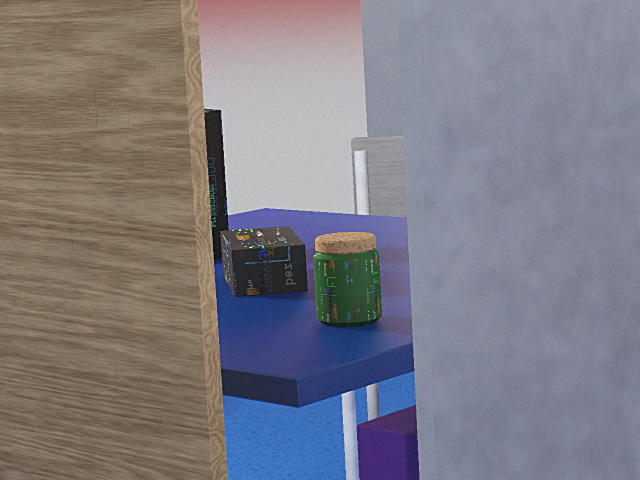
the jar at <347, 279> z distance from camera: 1.92 meters
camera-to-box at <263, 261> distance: 2.15 meters
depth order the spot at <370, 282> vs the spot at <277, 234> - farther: The spot at <277, 234>
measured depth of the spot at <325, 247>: 1.93 meters
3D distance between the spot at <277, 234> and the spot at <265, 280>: 0.11 meters
